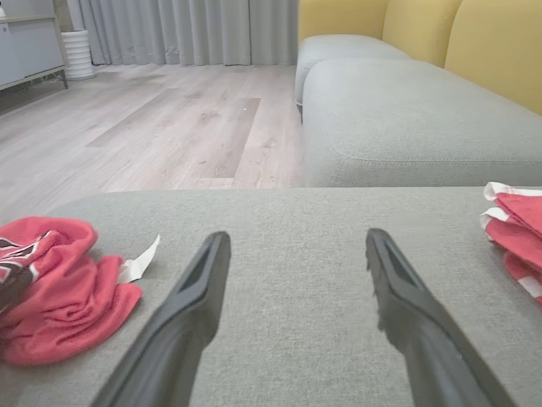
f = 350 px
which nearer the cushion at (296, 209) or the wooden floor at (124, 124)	cushion
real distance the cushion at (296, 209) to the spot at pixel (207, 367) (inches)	8
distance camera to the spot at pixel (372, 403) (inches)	8
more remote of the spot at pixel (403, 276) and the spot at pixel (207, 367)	spot at pixel (207, 367)
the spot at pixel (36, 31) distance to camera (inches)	94
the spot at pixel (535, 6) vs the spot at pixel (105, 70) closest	spot at pixel (535, 6)
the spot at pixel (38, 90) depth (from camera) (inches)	109
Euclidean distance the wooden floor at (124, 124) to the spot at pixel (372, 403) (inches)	79
